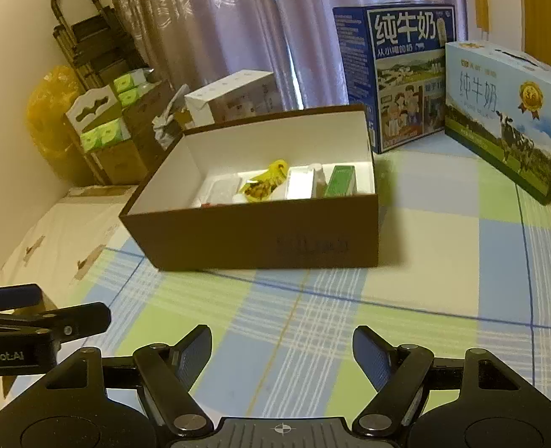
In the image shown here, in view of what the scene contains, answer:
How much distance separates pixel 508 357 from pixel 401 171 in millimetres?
357

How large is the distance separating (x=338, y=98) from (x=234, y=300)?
4.517 ft

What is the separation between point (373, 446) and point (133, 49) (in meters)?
2.246

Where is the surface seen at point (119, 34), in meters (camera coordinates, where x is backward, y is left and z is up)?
(-1.597, 1.005, 1.256)

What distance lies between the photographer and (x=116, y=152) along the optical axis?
1227 mm

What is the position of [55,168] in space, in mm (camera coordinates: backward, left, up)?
(-1472, 1260, 348)

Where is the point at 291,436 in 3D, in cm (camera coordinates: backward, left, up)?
(-5.0, -0.3, -4.0)

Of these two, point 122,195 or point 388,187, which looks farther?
point 122,195

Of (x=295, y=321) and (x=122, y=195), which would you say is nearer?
(x=295, y=321)

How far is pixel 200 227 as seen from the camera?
0.385 m

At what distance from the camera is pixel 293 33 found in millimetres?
1319

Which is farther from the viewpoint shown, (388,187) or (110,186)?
(110,186)

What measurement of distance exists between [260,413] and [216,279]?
20.7 centimetres

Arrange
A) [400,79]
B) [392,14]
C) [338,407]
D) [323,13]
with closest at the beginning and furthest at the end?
[338,407]
[392,14]
[400,79]
[323,13]

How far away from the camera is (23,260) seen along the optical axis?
1179mm

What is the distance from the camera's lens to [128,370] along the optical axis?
78 mm

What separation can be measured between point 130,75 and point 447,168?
1436 millimetres

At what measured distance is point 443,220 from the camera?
1.361 feet

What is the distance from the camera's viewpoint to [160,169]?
50.4 centimetres

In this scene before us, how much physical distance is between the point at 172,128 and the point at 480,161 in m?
1.141

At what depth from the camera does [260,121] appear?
1.749 ft

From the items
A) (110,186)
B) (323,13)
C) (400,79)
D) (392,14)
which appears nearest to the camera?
(392,14)

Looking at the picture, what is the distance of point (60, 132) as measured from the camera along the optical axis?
127.4 cm
